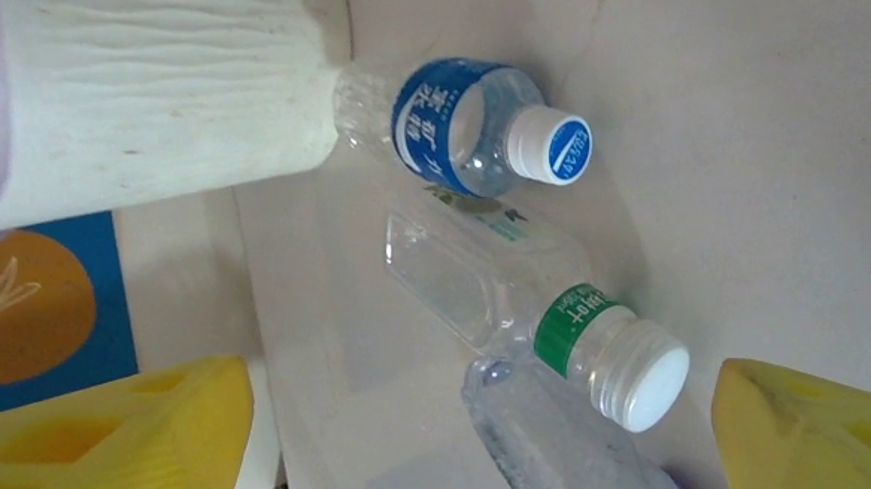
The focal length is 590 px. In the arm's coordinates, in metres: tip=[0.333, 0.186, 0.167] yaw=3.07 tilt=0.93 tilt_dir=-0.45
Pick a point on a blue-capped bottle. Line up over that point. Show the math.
Blue-capped bottle: pixel (469, 122)
Where the gripper would land: (851, 231)
Gap right in the image ~ -0.131 m
Gap up in the image ~ 0.030 m
Image right, in the arm's axes = (cos(yaw), sin(yaw)) = (cos(3.07), sin(3.07)) = (-0.997, 0.072)
Image up, in the arm's axes = (-sin(yaw), cos(yaw)) = (-0.072, -0.997)
Move = gap right * image right + gap up * image up = -0.131 * (-0.997, 0.072) + 0.030 * (-0.072, -0.997) = (0.128, -0.039) m
Goal = tip + move = (0.333, 0.186) + (0.128, -0.039) = (0.461, 0.147) m
Distance to move = sqrt(0.128**2 + (-0.039)**2) = 0.134 m
Lined up before moving (within 0.02 m)? 0.134 >= 0.02, so no
